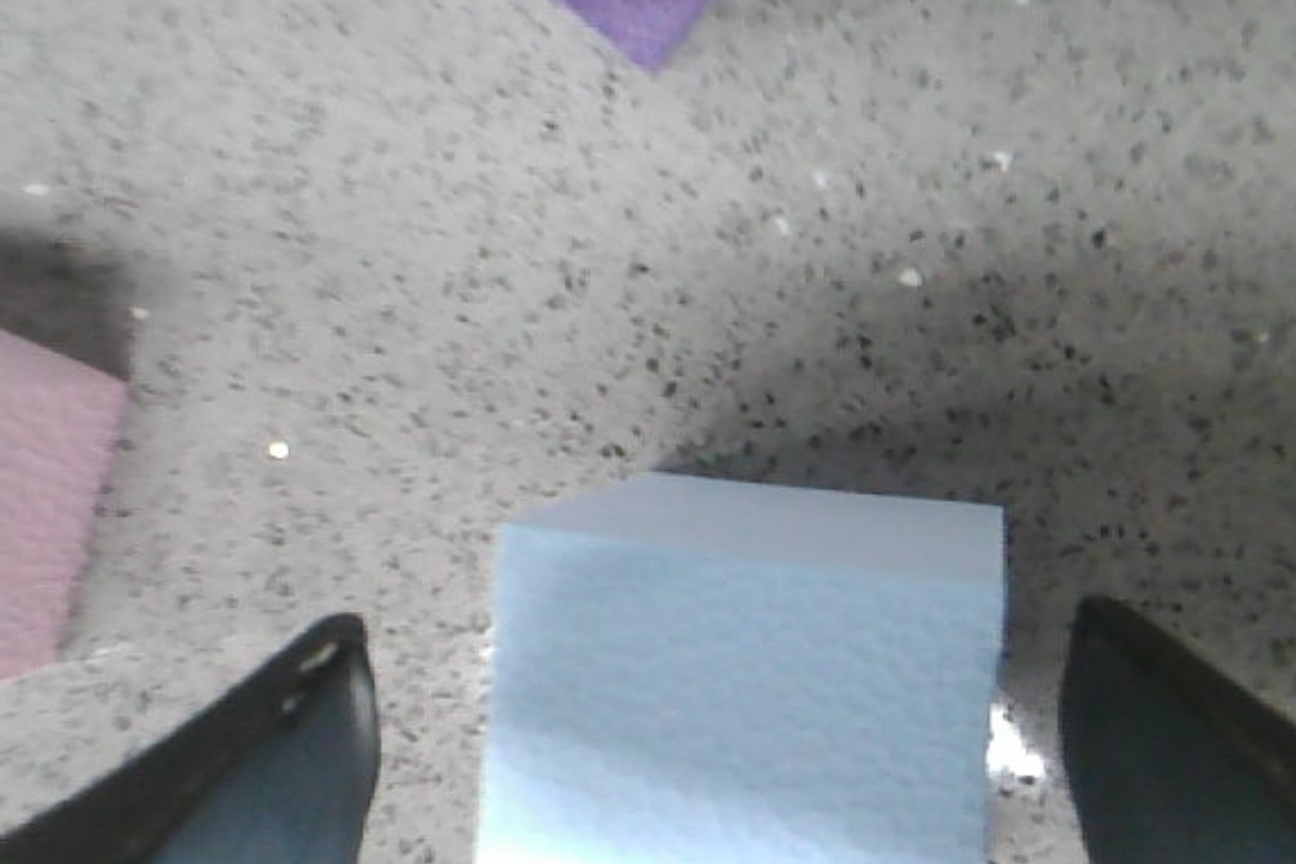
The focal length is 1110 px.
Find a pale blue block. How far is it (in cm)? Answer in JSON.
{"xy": [743, 672], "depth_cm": 12.7}
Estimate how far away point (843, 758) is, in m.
0.125
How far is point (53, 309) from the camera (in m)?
0.219
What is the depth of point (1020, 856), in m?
0.181
